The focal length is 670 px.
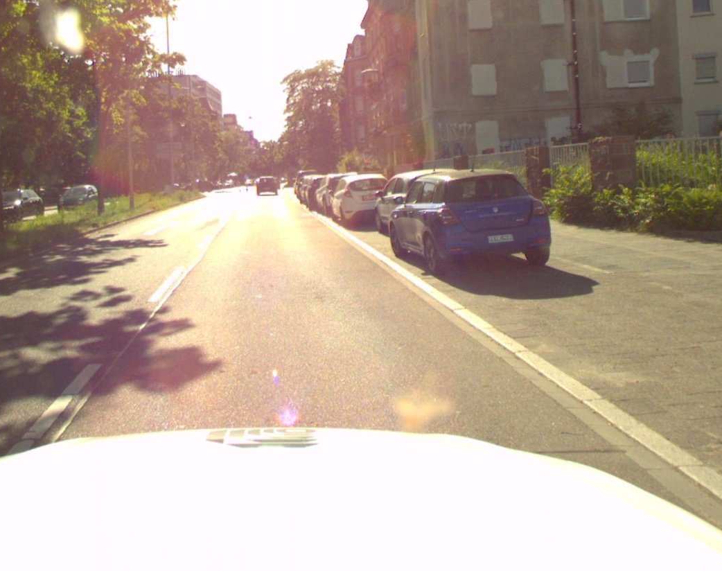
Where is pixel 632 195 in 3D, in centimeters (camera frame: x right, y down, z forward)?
(511, -179, 1390)

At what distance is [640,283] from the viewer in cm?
863

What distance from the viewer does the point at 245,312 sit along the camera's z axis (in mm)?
7494

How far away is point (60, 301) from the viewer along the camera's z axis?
8122 mm

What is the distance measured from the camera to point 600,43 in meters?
37.8

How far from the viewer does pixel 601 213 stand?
15.1 metres

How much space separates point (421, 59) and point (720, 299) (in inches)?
1346

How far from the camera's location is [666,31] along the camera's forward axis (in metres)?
38.1

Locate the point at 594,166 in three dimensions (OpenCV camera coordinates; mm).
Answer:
(4878, -2591, 15244)

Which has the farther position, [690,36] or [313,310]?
[690,36]

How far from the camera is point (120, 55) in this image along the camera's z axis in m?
21.6

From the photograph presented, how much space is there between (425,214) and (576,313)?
369 centimetres

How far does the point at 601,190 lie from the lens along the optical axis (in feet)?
48.4

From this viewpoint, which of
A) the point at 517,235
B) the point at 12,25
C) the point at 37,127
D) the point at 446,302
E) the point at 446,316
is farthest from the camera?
the point at 37,127

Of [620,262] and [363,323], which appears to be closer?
[363,323]

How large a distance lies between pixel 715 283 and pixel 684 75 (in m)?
34.9

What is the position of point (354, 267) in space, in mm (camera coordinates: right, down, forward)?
(-179, -320, 11170)

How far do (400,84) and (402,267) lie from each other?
35535mm

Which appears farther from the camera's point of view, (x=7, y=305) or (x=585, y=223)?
(x=585, y=223)

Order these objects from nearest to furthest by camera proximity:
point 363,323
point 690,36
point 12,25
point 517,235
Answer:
point 363,323 → point 517,235 → point 12,25 → point 690,36

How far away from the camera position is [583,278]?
9.16 meters

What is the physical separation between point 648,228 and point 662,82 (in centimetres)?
2924

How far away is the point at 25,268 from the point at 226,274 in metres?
3.74
